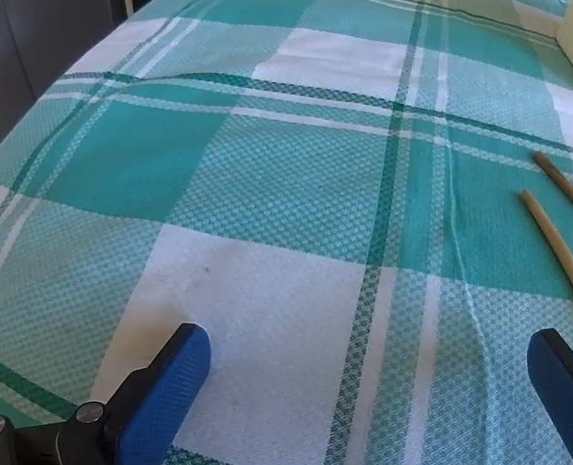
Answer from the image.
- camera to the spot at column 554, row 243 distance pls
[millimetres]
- approximately 132 mm
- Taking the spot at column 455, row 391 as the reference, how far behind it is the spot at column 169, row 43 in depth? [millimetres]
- approximately 133 mm
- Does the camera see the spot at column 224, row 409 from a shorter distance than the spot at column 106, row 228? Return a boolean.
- true
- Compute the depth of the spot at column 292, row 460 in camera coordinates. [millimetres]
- approximately 98 mm
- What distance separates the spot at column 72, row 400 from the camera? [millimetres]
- approximately 110 mm
